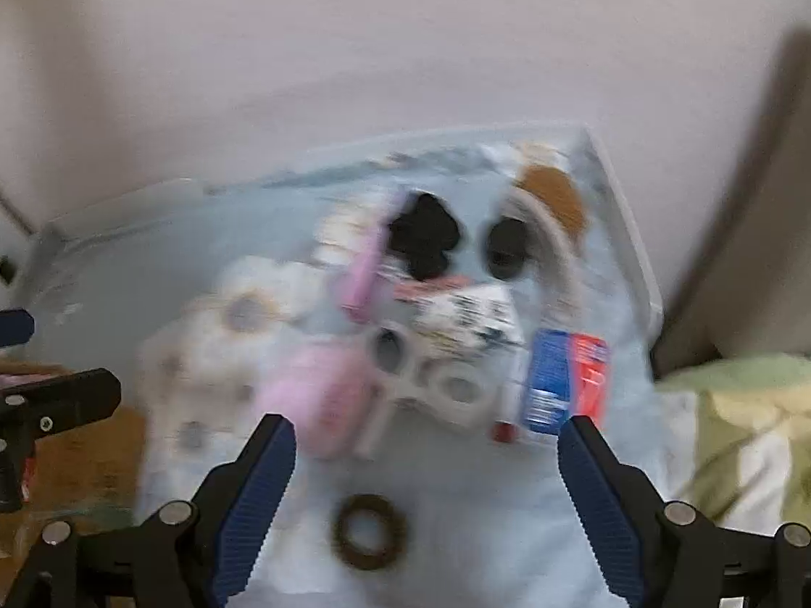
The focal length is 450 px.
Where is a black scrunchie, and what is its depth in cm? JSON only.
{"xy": [424, 238], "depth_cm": 30.9}
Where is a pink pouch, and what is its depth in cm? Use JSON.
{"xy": [319, 398], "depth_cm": 26.2}
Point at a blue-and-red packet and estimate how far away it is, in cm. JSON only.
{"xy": [565, 387], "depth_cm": 24.0}
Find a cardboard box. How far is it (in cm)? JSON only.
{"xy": [83, 452], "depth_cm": 21.2}
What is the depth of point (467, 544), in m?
0.222
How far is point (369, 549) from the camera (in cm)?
22.9
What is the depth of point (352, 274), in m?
0.320
